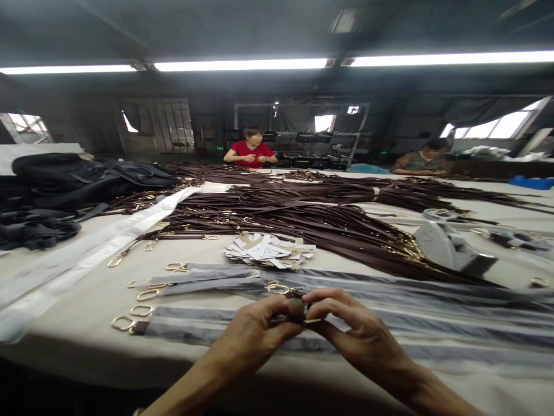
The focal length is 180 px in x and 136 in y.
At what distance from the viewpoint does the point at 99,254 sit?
0.454m

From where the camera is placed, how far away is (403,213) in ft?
3.097

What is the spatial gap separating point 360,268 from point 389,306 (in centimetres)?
11.9

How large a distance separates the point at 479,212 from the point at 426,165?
4.564 feet

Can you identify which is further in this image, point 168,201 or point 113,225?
point 168,201

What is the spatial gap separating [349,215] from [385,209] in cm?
33.0

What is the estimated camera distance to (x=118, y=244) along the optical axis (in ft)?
1.672

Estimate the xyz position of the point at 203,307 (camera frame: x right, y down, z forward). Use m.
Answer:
(-0.153, 0.270, 0.361)

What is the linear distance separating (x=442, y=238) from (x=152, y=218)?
0.969 meters

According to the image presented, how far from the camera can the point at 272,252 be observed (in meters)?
0.519

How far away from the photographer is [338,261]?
0.539 m

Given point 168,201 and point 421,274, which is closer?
point 421,274

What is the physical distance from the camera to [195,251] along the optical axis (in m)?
0.512

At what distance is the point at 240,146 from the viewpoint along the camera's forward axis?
190.2cm

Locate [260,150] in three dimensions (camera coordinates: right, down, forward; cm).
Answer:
(-20.4, -88.8, 200.6)

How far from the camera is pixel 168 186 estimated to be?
93.8 centimetres

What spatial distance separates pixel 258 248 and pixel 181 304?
0.251 metres

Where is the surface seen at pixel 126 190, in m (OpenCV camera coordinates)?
(-0.804, -0.121, 0.834)

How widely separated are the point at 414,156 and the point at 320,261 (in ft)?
7.416

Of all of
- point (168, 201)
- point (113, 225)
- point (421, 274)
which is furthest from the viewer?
point (168, 201)

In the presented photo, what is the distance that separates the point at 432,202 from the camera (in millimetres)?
1029

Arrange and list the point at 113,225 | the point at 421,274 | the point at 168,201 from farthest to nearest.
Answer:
the point at 168,201 > the point at 113,225 > the point at 421,274
